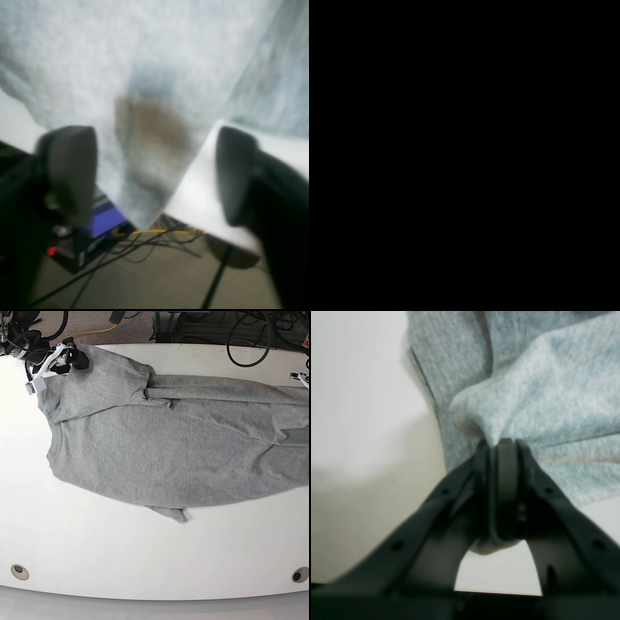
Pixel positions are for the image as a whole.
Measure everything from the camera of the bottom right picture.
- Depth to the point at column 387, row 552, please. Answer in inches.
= 2.5
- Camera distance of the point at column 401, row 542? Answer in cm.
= 6.6
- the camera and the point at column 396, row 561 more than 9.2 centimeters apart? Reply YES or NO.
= NO.
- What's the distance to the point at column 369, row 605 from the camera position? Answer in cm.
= 4.4
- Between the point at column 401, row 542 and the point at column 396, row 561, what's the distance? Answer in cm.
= 0.7
